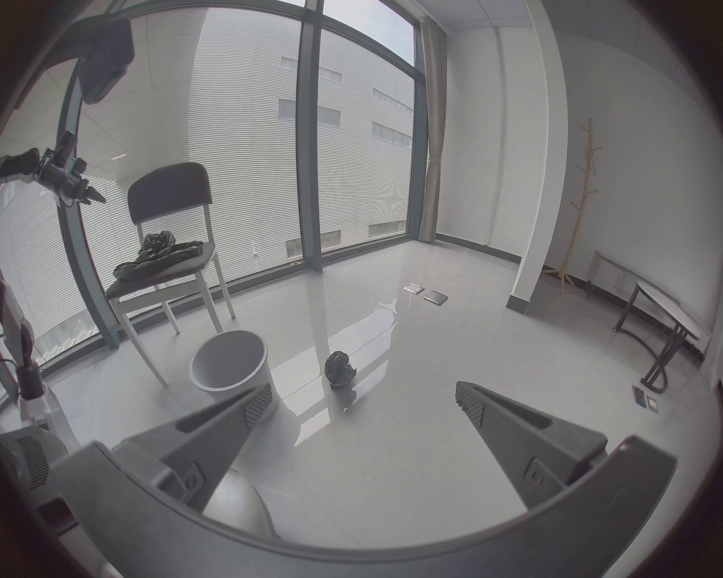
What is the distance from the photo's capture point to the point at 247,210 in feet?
3.702

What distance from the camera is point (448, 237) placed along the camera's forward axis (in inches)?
94.81

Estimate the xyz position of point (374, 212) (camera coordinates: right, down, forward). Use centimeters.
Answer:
(14.6, -80.5, 197.2)

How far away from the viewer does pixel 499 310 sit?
108.5 cm

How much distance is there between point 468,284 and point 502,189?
138.1 cm

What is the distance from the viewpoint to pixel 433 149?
1.870m

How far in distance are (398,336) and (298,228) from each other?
1.111 meters

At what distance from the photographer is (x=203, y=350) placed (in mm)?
465

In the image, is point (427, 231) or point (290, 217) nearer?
point (290, 217)

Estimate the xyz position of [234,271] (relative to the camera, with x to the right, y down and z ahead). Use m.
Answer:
(-0.877, -0.121, 1.206)

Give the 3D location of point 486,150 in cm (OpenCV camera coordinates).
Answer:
(142.1, -156.5, 168.2)

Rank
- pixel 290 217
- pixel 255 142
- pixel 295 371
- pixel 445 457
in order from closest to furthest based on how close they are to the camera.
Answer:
pixel 445 457 < pixel 295 371 < pixel 255 142 < pixel 290 217

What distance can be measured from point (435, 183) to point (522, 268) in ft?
4.970

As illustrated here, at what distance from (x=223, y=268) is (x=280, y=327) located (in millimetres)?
656

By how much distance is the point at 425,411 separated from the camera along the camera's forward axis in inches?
22.32

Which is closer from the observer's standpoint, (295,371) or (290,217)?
(295,371)

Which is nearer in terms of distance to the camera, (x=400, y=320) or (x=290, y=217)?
(x=400, y=320)

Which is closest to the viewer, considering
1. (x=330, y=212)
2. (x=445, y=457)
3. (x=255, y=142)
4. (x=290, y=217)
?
(x=445, y=457)

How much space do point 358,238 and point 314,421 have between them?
5.549 ft

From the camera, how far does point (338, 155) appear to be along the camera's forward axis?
142.7 centimetres

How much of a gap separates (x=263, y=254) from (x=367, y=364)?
1.081 meters

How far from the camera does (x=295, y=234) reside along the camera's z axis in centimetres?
145.1

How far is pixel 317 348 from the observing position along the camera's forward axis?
2.678ft
